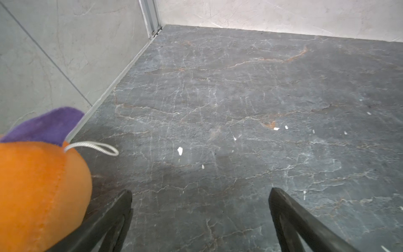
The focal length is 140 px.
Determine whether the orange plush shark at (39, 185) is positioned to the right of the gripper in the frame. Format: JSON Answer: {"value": false}
